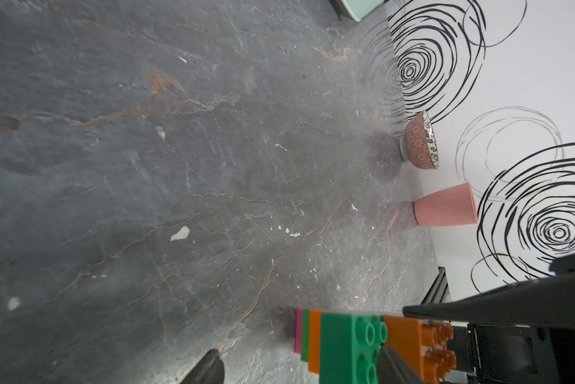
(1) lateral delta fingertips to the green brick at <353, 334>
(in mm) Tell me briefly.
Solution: My estimate is 26 mm right.
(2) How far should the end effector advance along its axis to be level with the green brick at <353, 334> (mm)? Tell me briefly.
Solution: It's 18 mm.
